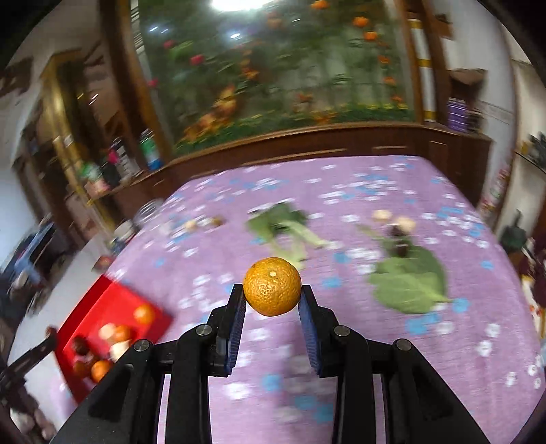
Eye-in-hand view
Which one is farther, camera-wise: the surface at column 135, row 204 or the broad green leaf @ column 408, row 282? Answer in a sentence.
For the surface at column 135, row 204 versus the broad green leaf @ column 408, row 282, the deeper object is the surface at column 135, row 204.
Which one is farther, camera-wise: the purple flowered tablecloth @ column 387, row 327 or the surface at column 305, row 201? Answer in a sentence.
For the purple flowered tablecloth @ column 387, row 327 versus the surface at column 305, row 201, the deeper object is the surface at column 305, row 201.
Which one is farther, camera-wise: the surface at column 238, row 249 or the surface at column 331, row 152? Answer in a sentence.
For the surface at column 238, row 249 versus the surface at column 331, row 152, the deeper object is the surface at column 331, row 152.
Which one is farther, camera-wise: the surface at column 200, row 153 or the surface at column 171, row 348? Answer in a sentence.
For the surface at column 200, row 153 versus the surface at column 171, row 348, the deeper object is the surface at column 200, row 153.
the depth at the surface at column 288, row 98? Answer in a sentence.
The range from the camera to the surface at column 288, row 98 is 109.0 cm.
